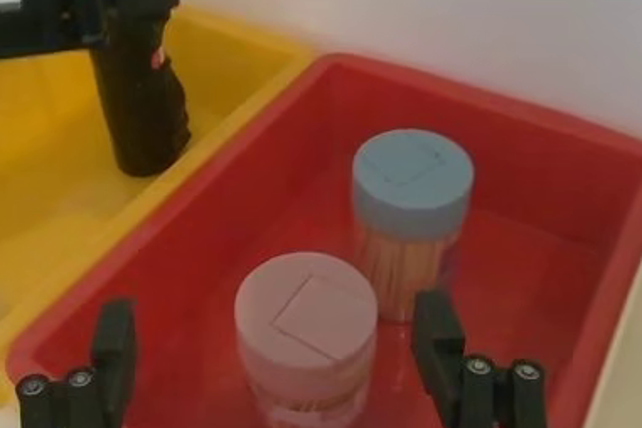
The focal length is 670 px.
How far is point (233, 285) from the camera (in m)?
0.341
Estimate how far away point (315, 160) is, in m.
0.386
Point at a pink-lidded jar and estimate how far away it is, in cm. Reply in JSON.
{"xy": [307, 314], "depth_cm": 22.8}
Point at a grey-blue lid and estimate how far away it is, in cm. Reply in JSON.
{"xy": [411, 181], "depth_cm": 27.3}
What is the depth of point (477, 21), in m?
0.331
